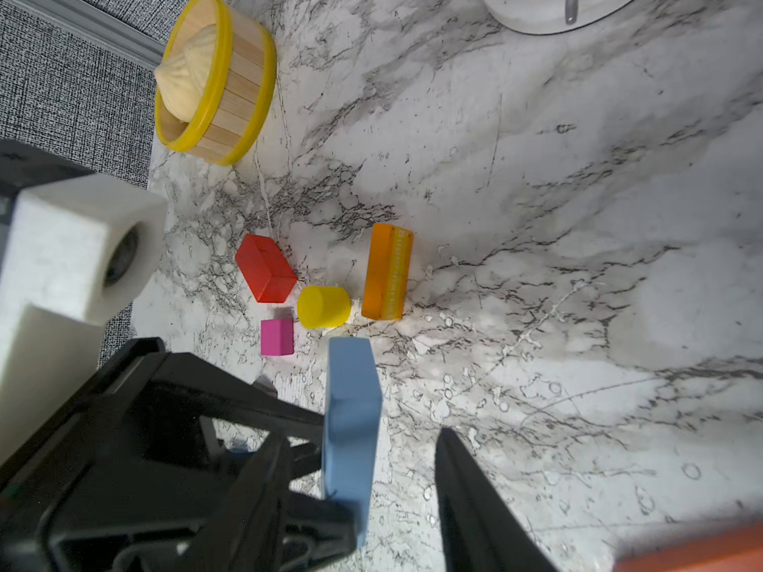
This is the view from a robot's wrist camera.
**Estimate the distance between the camera and the pink cube near <279, 328>.
(A) 564 millimeters (B) 303 millimeters**
B

**Compute the depth of the yellow cylinder near <323, 302> in camera coordinates.
(A) 248 millimeters (B) 932 millimeters (C) 481 millimeters**
A

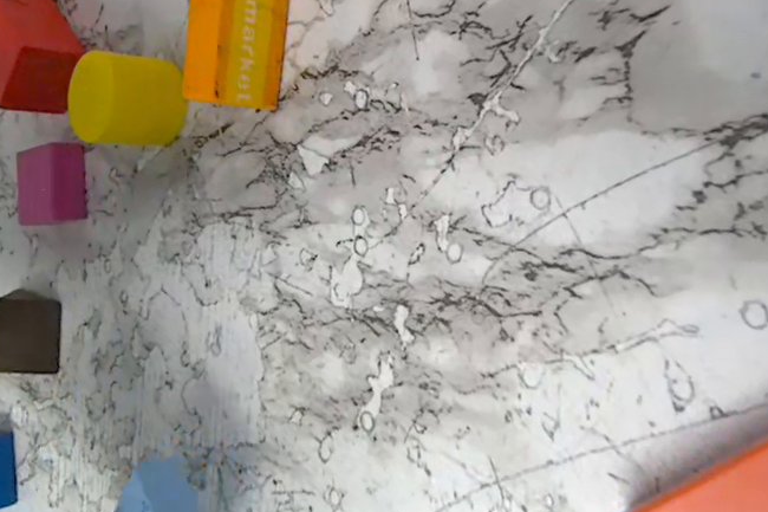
**Estimate the distance between the camera and the yellow cylinder near <127, 91>.
(A) 70 millimeters (B) 35 millimeters (C) 136 millimeters (D) 268 millimeters**
D

